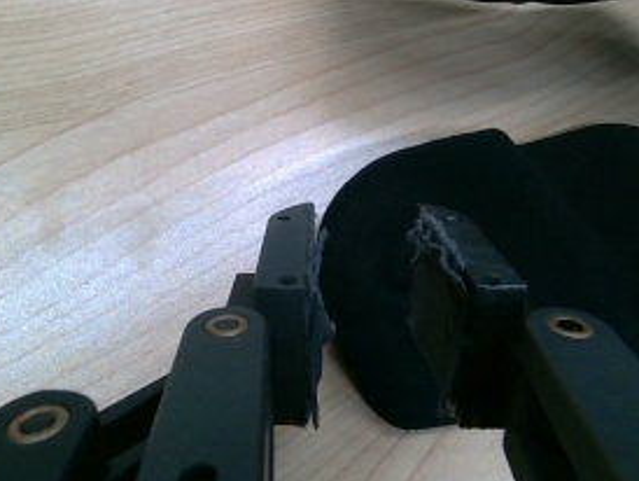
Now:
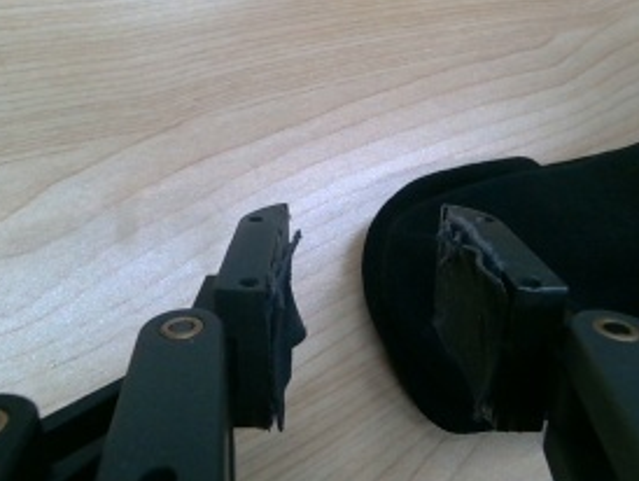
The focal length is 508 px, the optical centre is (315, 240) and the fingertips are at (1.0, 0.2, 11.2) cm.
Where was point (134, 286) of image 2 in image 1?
[61, 288]
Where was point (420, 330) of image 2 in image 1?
[379, 327]
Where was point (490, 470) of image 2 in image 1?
[452, 467]
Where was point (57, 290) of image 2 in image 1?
out of view
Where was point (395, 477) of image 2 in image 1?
[351, 478]
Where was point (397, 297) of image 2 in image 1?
[349, 289]
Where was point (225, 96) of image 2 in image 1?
[160, 79]
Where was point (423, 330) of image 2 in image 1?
[382, 327]
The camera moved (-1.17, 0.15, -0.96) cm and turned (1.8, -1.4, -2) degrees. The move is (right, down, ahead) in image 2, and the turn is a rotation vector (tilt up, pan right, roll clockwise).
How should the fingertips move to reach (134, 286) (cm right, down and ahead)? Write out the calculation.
Same point in image 1: (61, 288)
Lens distortion: small
Corrected for the turn = (61, 288) rotated by (-1.8, 1.4, 2) degrees = (74, 295)
Parallax in x = 74 - 134 = -60 px
Pixels from centre = 74 - 315 = -241 px
Depth = (focal length × move right - pixels from centre × move ahead) / parallax = (508 × (-1.17) - (-241) × (-0.96)) / (-60) = (-594.36 - 231.36) / (-60) = -825.72 / (-60) = 13.8 cm
Right of the camera = (x - centre x) × depth / focal length = (134 - 315) × 13.8 / 508 = -4.9 cm
Down from the camera = (y - centre y) × depth / focal length = (286 - 240) × 13.8 / 508 = 1.2 cm
Offset = (right, down, depth) - fingertips = (-4.9, 1.2, 13.8) - (1.0, 0.2, 11.2) = (-5.9, 1.0, 2.6) cm
Would closing now pinch that exact spot? no
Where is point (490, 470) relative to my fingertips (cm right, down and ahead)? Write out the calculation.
Same point in image 1: (452, 467)
Lens distortion: small
Corrected for the turn = (452, 467) rotated by (-1.8, 1.4, 2) degrees = (459, 493)
Parallax in x = 459 - 490 = -31 px
Pixels from centre = 459 - 315 = 144 px
Depth = (focal length × move right - pixels from centre × move ahead) / parallax = (508 × (-1.17) - 144 × (-0.96)) / (-31) = (-594.36 - (-138.24)) / (-31) = -456.12 / (-31) = 14.7 cm
Right of the camera = (x - centre x) × depth / focal length = (490 - 315) × 14.7 / 508 = 5.1 cm
Down from the camera = (y - centre y) × depth / focal length = (470 - 240) × 14.7 / 508 = 6.7 cm
Offset = (right, down, depth) - fingertips = (5.1, 6.7, 14.7) - (1.0, 0.2, 11.2) = (4.1, 6.5, 3.5) cm
Would closing now pinch that exact spot? no
